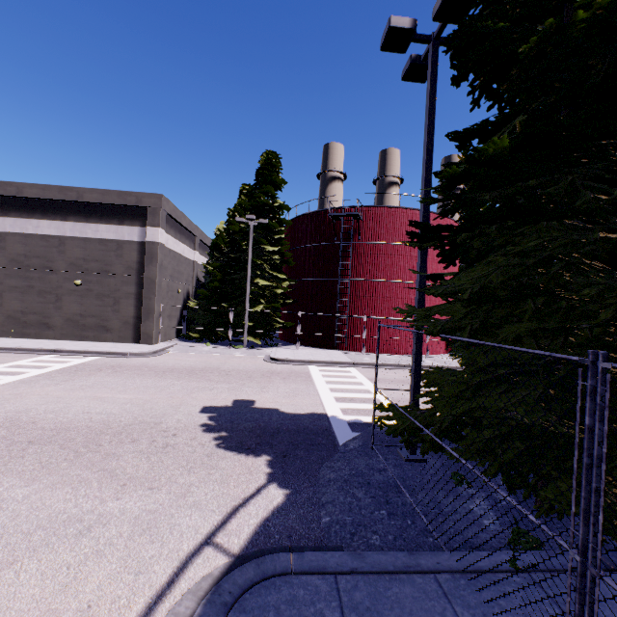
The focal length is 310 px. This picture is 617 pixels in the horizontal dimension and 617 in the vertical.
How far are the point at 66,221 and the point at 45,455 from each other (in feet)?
70.4

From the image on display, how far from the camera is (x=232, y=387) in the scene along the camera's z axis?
13.1 meters

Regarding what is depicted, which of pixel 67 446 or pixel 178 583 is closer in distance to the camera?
pixel 178 583

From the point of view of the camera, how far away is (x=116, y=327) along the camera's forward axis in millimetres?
22344

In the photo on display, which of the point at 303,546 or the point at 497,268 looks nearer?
the point at 303,546

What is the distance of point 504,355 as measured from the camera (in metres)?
4.76

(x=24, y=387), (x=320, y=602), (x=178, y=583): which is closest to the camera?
(x=320, y=602)

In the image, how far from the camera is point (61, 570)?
12.9 ft

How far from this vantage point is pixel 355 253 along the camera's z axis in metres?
25.9

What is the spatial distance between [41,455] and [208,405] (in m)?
4.55

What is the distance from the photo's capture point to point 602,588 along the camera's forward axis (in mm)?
3791

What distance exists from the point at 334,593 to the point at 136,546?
9.40 ft

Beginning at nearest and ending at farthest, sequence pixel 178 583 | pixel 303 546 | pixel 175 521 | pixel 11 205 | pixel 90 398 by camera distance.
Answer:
pixel 178 583 → pixel 303 546 → pixel 175 521 → pixel 90 398 → pixel 11 205

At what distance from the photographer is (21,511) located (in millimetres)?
4941

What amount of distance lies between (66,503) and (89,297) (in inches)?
828

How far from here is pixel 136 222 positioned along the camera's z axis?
2242cm

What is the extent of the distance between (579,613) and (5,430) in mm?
11212

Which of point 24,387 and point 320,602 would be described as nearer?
point 320,602

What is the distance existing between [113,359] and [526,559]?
1957cm

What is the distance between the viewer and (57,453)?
6809 millimetres

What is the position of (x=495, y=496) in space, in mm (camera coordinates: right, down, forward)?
(3569, 3588, 5902)

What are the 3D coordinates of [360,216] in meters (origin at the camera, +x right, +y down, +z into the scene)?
(4.12, -7.35, 24.62)

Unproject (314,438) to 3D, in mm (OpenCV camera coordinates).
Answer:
(170, 3520, 8375)
